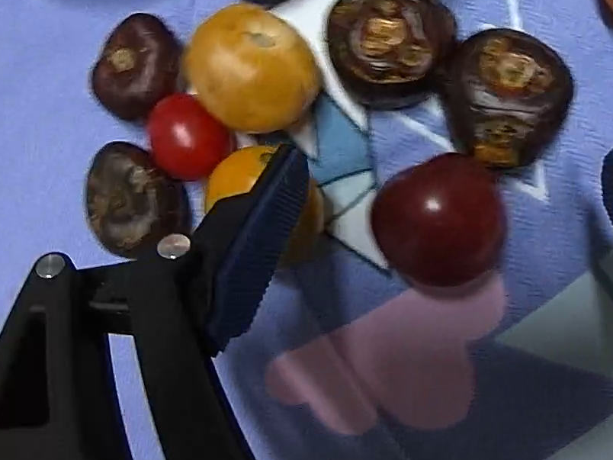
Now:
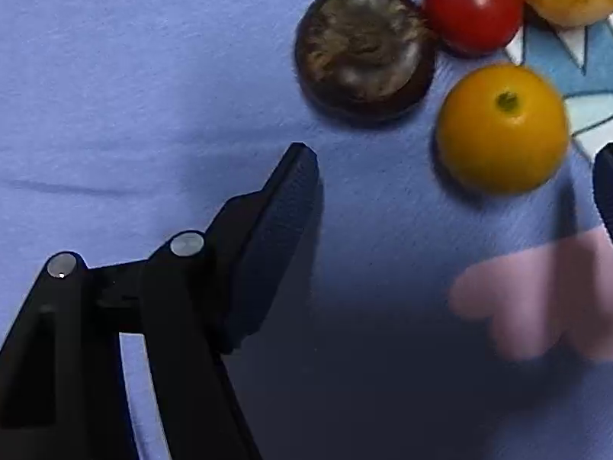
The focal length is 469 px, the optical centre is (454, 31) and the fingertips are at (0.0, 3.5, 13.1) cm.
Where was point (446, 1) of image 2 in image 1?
[161, 147]
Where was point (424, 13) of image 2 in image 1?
[151, 161]
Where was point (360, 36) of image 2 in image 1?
[113, 196]
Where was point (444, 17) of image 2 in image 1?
[165, 161]
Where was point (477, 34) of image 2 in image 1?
[195, 166]
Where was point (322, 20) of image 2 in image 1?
[91, 190]
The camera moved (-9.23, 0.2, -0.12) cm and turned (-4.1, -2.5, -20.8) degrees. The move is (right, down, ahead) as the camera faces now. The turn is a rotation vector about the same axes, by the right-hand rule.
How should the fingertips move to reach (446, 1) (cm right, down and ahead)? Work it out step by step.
In image 1: (161, 147)
Lens distortion: too large to triangulate
Depth by eye ~ 13.1 cm
Right of the camera = (x - centre x) * depth / focal length = (446 - 454) * 13.1 / 469 = -0.2 cm
Down from the camera = (y - centre y) * depth / focal length = (1 - 31) * 13.1 / 469 = -0.8 cm
Offset = (right, down, depth) - fingertips = (-0.2, -0.8, 13.1) - (0.0, 3.5, 13.1) = (-0.2, -4.3, 0.0) cm
Between the fingers? no
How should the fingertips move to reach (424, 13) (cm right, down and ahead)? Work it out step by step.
In image 1: (151, 161)
Lens distortion: too large to triangulate
Depth by eye ~ 13.5 cm
Right of the camera = (x - centre x) * depth / focal length = (424 - 454) * 13.5 / 469 = -0.9 cm
Down from the camera = (y - centre y) * depth / focal length = (13 - 31) * 13.5 / 469 = -0.5 cm
Offset = (right, down, depth) - fingertips = (-0.9, -0.5, 13.5) - (0.0, 3.5, 13.1) = (-0.9, -4.0, 0.4) cm
Between the fingers? no
